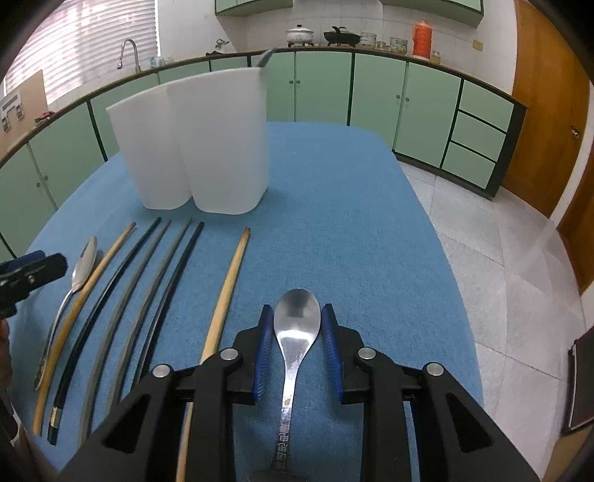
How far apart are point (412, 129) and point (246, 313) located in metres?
1.618

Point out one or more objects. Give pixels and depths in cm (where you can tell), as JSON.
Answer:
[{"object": "white two-compartment utensil holder", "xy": [196, 144], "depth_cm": 14.4}, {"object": "blue mat", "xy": [334, 208], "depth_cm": 19.8}, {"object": "tiled floor", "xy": [501, 259]}]

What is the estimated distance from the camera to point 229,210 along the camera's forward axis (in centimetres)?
19.0

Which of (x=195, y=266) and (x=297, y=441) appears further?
(x=195, y=266)

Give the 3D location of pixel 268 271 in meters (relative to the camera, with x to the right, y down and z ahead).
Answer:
(-0.019, 0.013, 0.152)

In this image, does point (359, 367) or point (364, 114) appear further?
point (364, 114)

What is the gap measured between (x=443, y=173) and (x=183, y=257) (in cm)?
169.5

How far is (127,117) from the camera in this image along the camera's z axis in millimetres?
125

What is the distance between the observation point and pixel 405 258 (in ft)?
0.519

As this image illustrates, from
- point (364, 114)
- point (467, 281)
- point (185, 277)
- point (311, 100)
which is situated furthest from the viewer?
point (311, 100)

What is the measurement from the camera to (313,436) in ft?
0.272

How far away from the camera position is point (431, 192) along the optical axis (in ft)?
3.858

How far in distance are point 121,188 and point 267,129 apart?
0.267 metres

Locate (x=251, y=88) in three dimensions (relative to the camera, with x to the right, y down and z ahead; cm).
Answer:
(-3.1, -11.1, 12.3)

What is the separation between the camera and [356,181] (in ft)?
0.759

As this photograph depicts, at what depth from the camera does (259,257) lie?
0.160m

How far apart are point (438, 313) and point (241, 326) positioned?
12.6 centimetres

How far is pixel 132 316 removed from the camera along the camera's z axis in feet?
0.407
